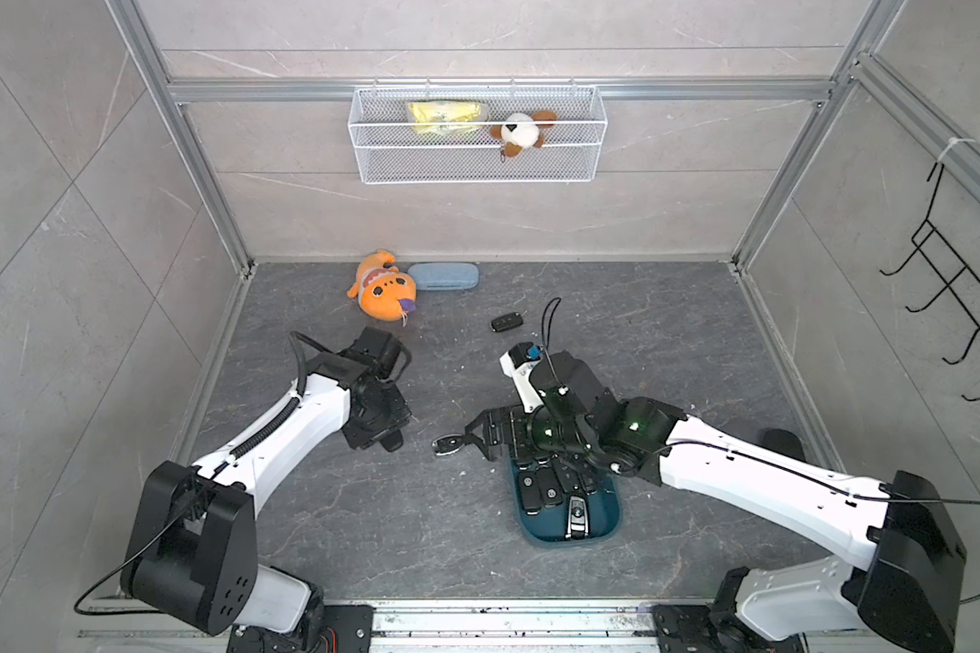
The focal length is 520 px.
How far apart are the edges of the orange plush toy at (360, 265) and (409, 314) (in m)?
0.15
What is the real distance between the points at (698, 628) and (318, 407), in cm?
63.4
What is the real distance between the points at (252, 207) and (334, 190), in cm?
19.8
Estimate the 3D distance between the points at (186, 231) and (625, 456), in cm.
93.3
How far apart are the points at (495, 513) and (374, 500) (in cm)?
20.5
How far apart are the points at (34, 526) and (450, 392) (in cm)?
63.8
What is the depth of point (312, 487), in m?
0.89
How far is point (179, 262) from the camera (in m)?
1.02
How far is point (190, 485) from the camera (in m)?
0.46
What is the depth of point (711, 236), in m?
1.22
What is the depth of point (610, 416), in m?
0.60
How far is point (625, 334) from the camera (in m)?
1.10
